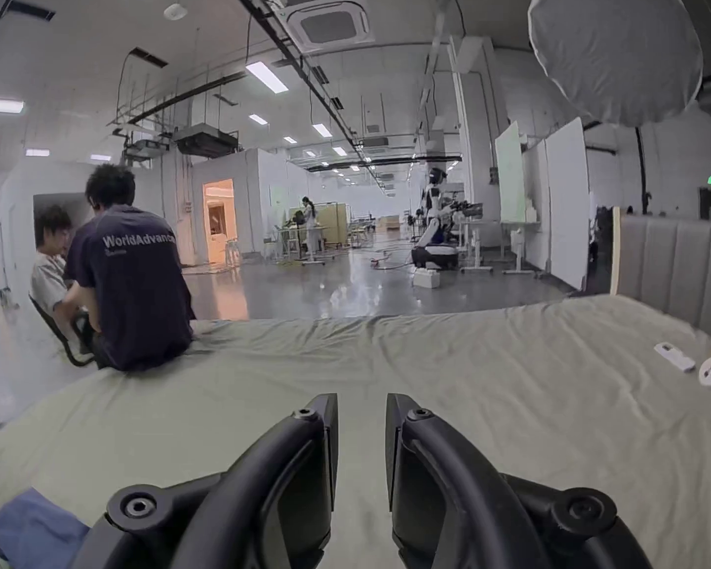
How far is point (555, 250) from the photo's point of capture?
285.5 cm

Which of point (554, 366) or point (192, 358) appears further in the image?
point (192, 358)

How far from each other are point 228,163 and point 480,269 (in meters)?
6.447

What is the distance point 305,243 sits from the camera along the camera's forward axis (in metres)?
6.426

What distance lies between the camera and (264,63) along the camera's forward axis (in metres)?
3.234

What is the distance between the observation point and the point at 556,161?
248.4 cm

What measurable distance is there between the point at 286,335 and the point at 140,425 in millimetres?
536

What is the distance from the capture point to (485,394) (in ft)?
1.625

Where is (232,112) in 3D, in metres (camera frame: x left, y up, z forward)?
(3.260, 4.471, 6.015)

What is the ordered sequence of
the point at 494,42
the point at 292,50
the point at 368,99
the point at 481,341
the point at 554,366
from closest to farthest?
the point at 554,366 < the point at 481,341 < the point at 292,50 < the point at 494,42 < the point at 368,99

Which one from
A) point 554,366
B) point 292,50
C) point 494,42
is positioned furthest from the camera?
point 494,42

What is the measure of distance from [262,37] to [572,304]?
5.532 meters

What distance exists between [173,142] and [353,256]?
5.660 m

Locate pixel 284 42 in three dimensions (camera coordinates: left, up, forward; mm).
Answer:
(1135, 3733, 3190)

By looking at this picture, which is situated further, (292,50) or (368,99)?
(368,99)

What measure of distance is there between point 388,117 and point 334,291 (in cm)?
601.6

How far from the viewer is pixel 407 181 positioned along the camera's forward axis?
6.719 meters

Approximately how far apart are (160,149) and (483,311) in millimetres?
7995

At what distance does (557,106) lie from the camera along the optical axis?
498.7cm

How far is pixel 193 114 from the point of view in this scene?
5.476 metres

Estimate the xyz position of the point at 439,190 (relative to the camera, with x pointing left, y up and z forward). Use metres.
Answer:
(-1.256, 1.395, 3.927)

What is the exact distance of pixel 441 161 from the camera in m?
6.439
